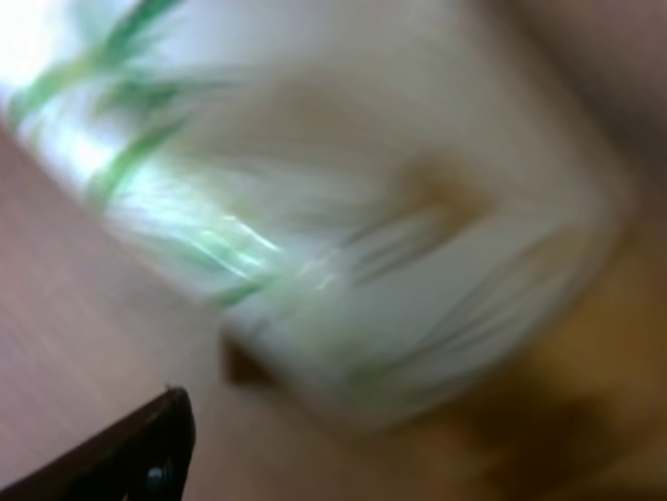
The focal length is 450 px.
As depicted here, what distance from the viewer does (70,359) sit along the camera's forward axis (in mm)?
115

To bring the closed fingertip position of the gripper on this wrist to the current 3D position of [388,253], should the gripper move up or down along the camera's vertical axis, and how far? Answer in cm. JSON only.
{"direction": "up", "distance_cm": 3.4}

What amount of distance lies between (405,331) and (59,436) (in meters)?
0.097

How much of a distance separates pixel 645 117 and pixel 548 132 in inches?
0.69

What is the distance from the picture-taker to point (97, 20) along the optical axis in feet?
0.286

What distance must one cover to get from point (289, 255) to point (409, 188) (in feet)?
0.093

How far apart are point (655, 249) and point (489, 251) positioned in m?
0.033

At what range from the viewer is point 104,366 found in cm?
11.4

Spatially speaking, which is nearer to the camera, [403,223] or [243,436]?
[403,223]

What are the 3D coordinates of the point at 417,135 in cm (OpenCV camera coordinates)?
(1.6, -2.2, 8.6)

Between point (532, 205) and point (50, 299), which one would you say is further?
point (50, 299)

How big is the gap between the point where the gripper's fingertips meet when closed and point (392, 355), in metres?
0.014

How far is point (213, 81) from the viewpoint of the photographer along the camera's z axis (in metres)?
0.088

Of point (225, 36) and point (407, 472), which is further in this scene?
point (407, 472)

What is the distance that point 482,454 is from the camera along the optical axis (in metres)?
0.106

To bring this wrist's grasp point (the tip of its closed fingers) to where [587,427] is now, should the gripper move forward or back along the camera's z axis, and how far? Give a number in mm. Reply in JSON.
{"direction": "back", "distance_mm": 23}

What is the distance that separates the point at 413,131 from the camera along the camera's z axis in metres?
0.086

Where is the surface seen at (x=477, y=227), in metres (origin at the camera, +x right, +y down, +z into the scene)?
(0.029, -0.005, 0.090)

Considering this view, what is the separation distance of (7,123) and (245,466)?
0.096 meters

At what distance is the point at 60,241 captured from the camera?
105mm

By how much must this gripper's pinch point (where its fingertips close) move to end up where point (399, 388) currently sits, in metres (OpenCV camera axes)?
(0.009, -0.002, 0.009)

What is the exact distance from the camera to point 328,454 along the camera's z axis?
11.3 centimetres

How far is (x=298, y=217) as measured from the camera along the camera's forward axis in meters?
0.093

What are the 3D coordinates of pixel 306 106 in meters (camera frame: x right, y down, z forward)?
(-0.005, -0.028, 0.088)

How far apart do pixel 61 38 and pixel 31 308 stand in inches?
2.45
